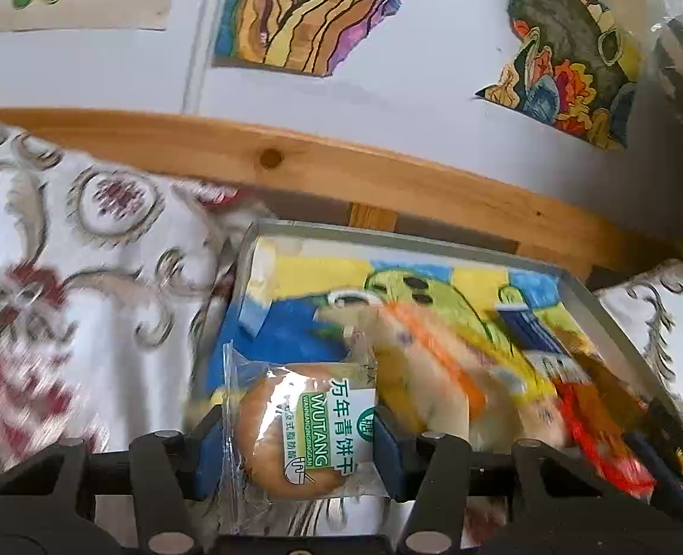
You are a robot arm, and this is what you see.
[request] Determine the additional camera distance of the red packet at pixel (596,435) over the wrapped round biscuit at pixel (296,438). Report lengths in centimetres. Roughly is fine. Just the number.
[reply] 10
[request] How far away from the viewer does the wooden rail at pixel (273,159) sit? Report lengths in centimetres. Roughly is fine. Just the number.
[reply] 38
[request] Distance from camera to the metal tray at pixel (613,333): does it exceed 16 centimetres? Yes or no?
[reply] Yes.
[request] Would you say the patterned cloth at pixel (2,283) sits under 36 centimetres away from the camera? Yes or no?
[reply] Yes.
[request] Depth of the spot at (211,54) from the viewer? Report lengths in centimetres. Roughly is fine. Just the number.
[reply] 40
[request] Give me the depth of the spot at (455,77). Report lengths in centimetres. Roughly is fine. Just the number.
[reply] 44
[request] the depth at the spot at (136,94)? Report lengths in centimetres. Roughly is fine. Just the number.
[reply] 40
